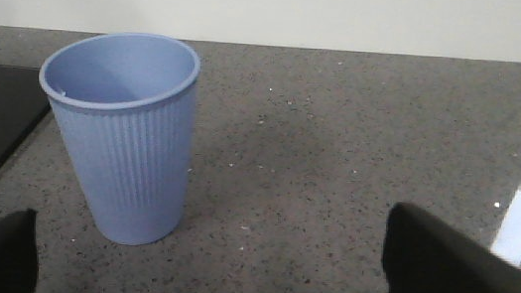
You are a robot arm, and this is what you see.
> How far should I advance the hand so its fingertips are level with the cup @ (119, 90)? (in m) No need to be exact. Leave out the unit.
0.18
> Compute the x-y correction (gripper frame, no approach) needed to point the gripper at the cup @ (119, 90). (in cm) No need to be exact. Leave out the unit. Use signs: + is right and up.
(-6, -2)
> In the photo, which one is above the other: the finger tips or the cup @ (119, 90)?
the cup @ (119, 90)
